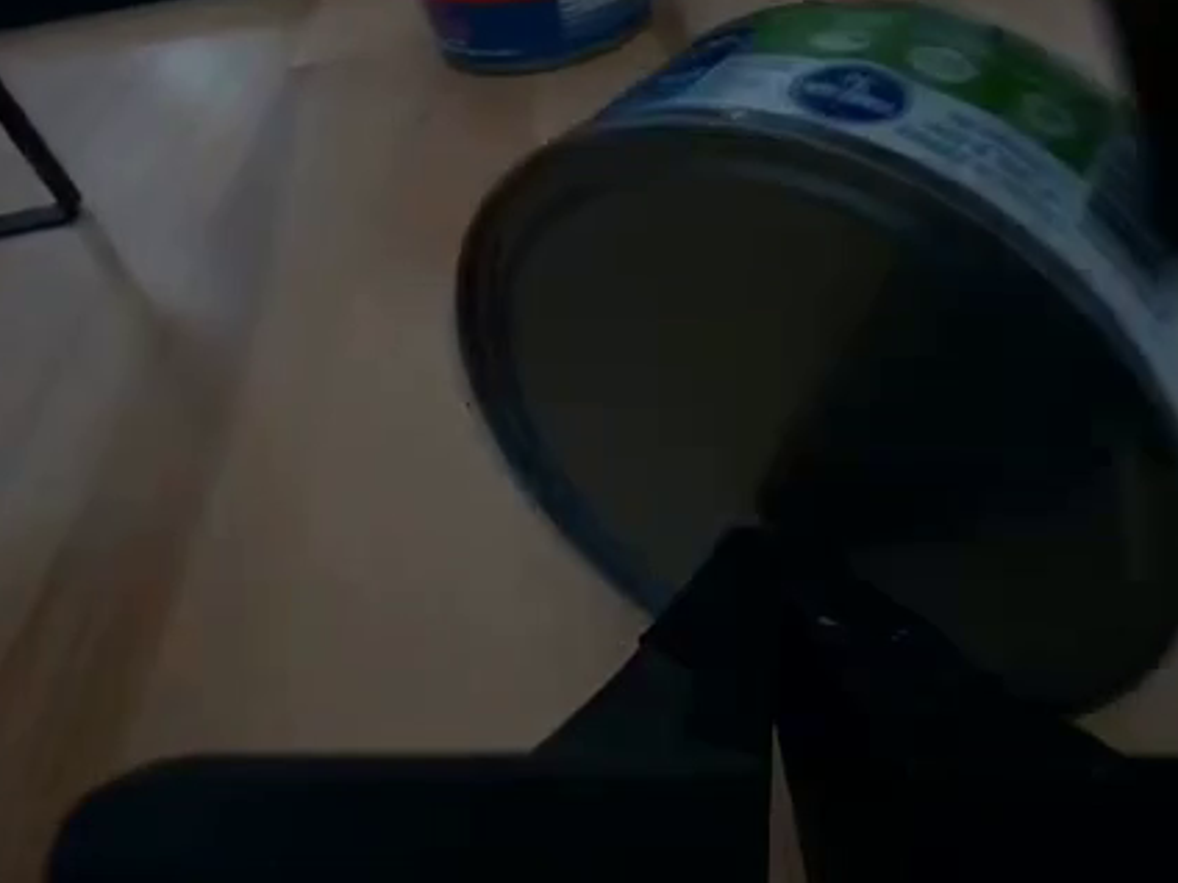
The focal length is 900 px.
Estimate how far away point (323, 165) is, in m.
0.269
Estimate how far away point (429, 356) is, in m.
0.195
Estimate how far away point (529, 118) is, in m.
0.272
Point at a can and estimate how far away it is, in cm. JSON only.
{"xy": [832, 306], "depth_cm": 7.9}
